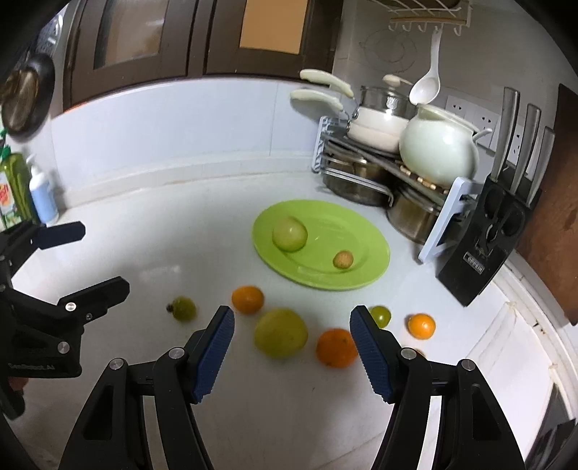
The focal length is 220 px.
What is the depth value of pixel <220, 106>, in cm?
Roughly 41.7 centimeters.
Which has the larger depth value, pixel <134, 229> or pixel <271, 73>?
Pixel <271, 73>.
Not the pixel distance, the real one: how far is pixel <235, 159> from pixel <244, 259>, in cm?
Roughly 31.2 centimeters.
dist pixel <371, 153> to pixel <271, 73>, in cm?
Roughly 34.5 centimeters.
